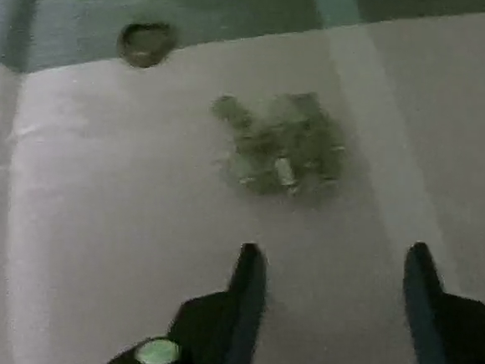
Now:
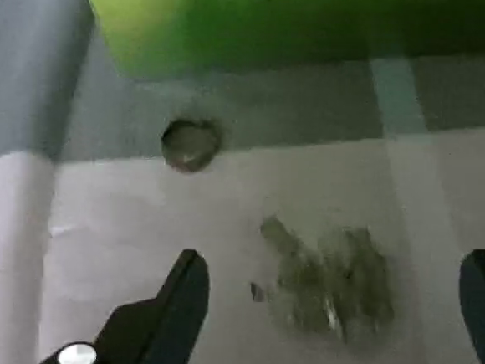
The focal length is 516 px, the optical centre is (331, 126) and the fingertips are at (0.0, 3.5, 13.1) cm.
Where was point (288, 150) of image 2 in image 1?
[236, 42]
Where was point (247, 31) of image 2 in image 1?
out of view
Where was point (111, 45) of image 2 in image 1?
out of view
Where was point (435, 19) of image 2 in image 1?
out of view
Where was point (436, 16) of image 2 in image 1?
out of view
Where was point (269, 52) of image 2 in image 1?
out of view
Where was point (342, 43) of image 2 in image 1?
out of view
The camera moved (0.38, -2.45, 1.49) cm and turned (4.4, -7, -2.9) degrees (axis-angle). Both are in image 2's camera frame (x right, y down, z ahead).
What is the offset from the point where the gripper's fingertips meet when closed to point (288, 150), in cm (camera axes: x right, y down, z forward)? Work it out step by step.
Match in image 1: (236, 42)
Lens distortion: small
With the camera's turn undone = (236, 42) rotated by (-4.4, 7, 2.9) degrees = (304, 80)
Parallax in y = 80 - 150 = -70 px
Pixels from centre = 80 - 126 = -46 px
Depth = (focal length * move down - pixels from centre * move ahead) / parallax = (516 * (-2.45) - (-46) * 1.49) / (-70) = (-1264.2 - (-68.54)) / (-70) = -1195.66 / (-70) = 17.1 cm
Right of the camera = (x - centre x) * depth / focal length = (288 - 331) * 17.1 / 516 = -1.4 cm
Down from the camera = (y - centre y) * depth / focal length = (150 - 126) * 17.1 / 516 = 0.8 cm
Offset = (right, down, depth) - fingertips = (-1.4, 0.8, 17.1) - (0.0, 3.5, 13.1) = (-1.4, -2.7, 4.0) cm
Would the fingertips close on that exact spot? no
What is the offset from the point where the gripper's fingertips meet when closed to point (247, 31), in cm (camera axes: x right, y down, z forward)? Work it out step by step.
Match in image 1: out of view, so can't triangulate
Depth ≈ 17.6 cm
Right of the camera = (x - centre x) * depth / focal length = (247 - 331) * 17.6 / 516 = -2.9 cm
Down from the camera = (y - centre y) * depth / focal length = (31 - 126) * 17.6 / 516 = -3.2 cm
Offset = (right, down, depth) - fingertips = (-2.9, -3.2, 17.6) - (0.0, 3.5, 13.1) = (-2.9, -6.7, 4.5) cm
Would the fingertips close on that exact spot? no
